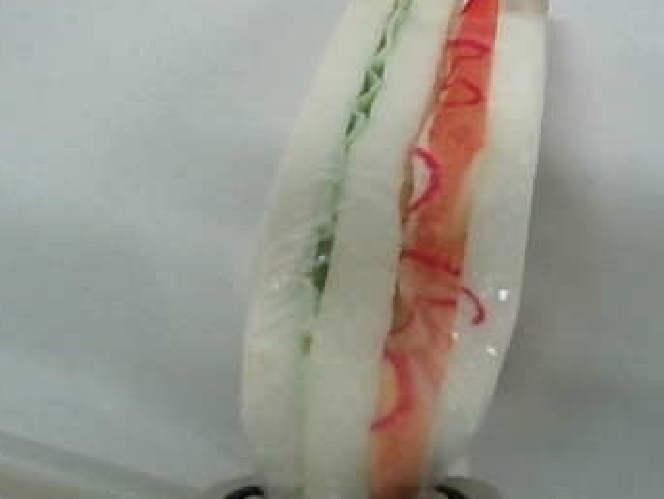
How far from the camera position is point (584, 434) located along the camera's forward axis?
23.4cm

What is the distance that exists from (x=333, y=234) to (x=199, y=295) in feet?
0.384

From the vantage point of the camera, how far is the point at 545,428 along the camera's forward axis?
235 millimetres

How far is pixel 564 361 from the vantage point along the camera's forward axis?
0.746 ft

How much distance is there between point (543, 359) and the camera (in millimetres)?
228

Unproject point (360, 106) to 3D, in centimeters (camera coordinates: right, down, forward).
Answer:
(0.6, -2.9, 15.0)

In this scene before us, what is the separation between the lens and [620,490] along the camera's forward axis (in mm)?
237

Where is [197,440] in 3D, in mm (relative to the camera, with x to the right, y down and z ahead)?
(-43, 62, 256)

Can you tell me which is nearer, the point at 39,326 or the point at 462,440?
the point at 462,440

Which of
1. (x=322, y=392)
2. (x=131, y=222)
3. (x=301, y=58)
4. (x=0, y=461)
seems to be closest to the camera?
(x=322, y=392)

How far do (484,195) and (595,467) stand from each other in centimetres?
13.9

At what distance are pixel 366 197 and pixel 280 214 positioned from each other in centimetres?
1.6

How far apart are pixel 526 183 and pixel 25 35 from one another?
0.160 meters

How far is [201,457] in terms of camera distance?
258 mm

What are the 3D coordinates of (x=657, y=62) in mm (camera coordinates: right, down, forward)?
(91, -52, 198)

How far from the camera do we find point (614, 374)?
0.226m

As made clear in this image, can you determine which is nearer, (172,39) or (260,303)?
(260,303)

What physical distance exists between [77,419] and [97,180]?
0.082 m

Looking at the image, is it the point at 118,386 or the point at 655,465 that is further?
the point at 118,386

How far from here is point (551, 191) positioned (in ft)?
0.698

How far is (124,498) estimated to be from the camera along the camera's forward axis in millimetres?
267

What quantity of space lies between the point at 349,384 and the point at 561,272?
0.396 feet

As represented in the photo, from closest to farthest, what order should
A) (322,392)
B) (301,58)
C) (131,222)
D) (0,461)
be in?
(322,392) < (301,58) < (131,222) < (0,461)
